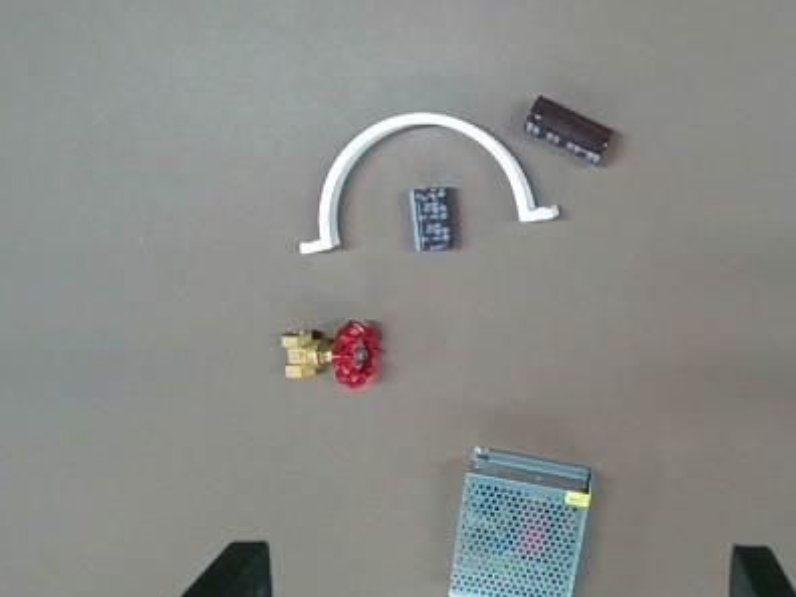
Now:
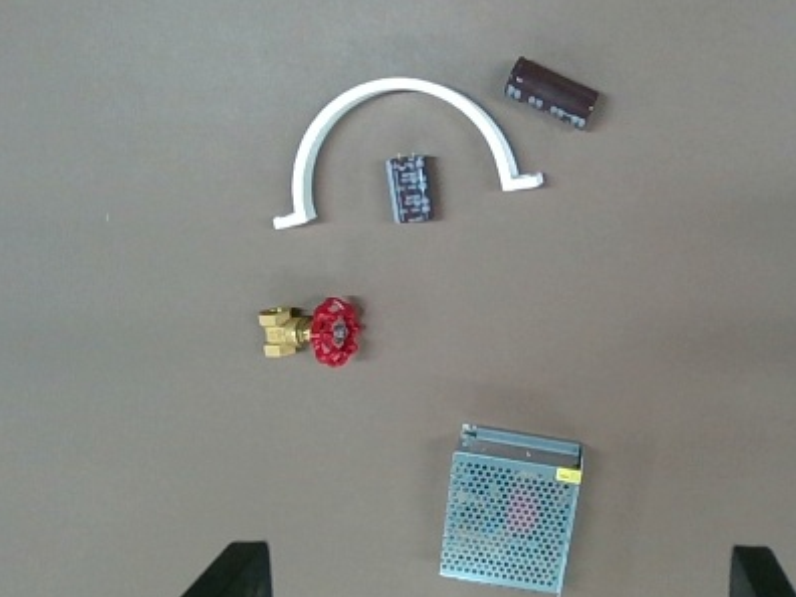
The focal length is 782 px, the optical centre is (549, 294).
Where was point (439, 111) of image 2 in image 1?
[460, 145]
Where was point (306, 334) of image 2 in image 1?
[327, 356]
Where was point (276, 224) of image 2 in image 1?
[302, 249]
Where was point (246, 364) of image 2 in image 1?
[267, 384]
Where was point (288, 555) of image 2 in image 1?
[299, 574]
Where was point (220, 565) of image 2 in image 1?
on the gripper
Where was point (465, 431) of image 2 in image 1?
[477, 454]
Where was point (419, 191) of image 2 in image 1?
[440, 221]
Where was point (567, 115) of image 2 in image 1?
[583, 151]
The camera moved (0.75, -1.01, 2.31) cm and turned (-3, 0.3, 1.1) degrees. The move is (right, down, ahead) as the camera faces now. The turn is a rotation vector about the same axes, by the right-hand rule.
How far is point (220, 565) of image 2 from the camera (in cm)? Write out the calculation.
In image 1: it moves with the camera, so can't triangulate
Depth by eye ≈ 13.8 cm
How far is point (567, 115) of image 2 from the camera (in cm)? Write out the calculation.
In image 1: (583, 151)
Lens distortion: small
Without the rotation = (583, 151) rotated by (3, -0.3, -1.1) degrees = (576, 108)
Shift in x = 576 - 567 = 9 px, too small to triangulate
Depth by eye ≈ 54.2 cm
